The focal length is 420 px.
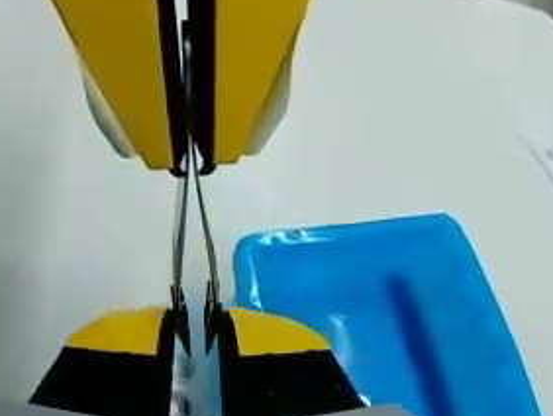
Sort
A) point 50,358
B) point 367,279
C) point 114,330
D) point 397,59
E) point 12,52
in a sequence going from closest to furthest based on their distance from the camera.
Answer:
point 114,330 < point 50,358 < point 367,279 < point 12,52 < point 397,59

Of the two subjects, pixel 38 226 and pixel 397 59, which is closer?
pixel 38 226

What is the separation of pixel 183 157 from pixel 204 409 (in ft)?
0.499

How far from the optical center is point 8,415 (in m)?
0.052

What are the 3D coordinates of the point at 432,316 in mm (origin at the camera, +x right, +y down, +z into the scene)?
(88, 63, 217)

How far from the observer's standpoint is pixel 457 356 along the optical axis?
0.196 metres

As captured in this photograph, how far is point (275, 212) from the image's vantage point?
0.839ft

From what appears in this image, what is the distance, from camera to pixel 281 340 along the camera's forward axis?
0.094m

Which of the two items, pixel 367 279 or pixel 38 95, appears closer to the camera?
pixel 367 279

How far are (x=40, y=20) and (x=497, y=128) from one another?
1.587 ft

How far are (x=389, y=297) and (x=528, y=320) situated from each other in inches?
4.48

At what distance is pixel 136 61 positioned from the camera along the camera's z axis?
0.162ft

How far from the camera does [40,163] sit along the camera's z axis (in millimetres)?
233

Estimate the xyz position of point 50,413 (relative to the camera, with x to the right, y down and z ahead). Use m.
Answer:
(-0.035, 0.036, 0.056)

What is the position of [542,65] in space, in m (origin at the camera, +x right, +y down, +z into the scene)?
(0.444, -0.197, 0.547)

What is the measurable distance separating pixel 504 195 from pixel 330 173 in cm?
16.2

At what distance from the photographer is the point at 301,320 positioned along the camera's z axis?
0.211 meters

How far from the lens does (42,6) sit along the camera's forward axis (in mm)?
354

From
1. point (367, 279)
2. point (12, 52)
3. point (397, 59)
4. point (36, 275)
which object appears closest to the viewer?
point (36, 275)

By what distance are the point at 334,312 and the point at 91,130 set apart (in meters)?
0.197

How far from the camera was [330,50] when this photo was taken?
1.331 feet

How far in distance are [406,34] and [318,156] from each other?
28.8cm

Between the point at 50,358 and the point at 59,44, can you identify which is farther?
the point at 59,44
